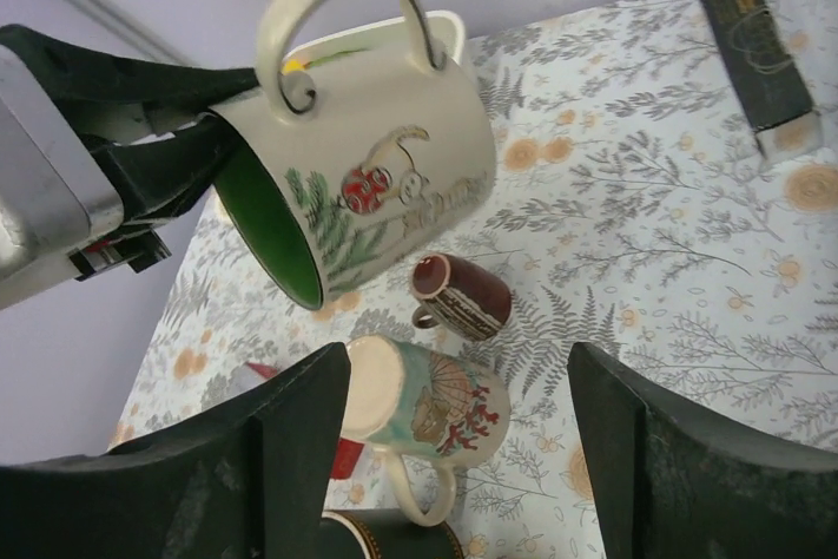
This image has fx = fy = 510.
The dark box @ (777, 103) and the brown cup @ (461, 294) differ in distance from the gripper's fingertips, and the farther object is the dark box.
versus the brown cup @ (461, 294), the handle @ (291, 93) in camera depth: closer
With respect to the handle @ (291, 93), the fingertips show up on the right side of the frame.
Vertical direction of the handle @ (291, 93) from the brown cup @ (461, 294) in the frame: up
